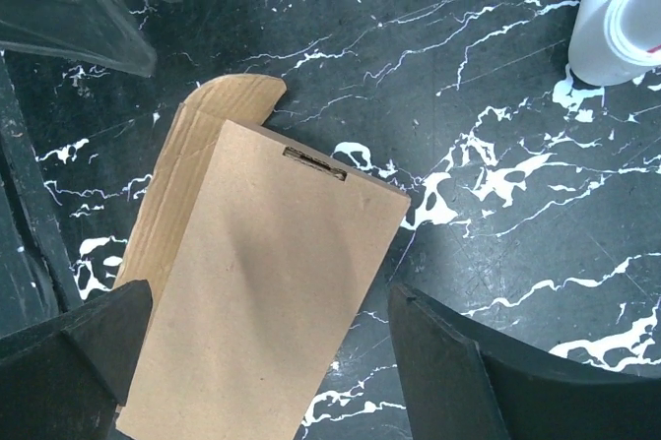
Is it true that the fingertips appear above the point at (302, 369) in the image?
Yes.
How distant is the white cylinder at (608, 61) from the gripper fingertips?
Around 16.2 centimetres.
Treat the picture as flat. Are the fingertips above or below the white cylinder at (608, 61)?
Below.
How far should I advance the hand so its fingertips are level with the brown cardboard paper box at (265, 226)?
Around 5.1 centimetres.
